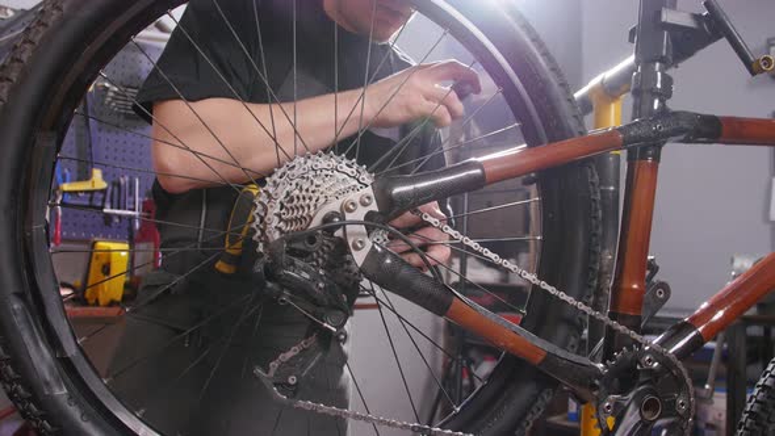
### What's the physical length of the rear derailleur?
18.0 cm.

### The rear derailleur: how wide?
9.6 cm.

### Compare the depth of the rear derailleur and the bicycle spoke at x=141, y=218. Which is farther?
The bicycle spoke.

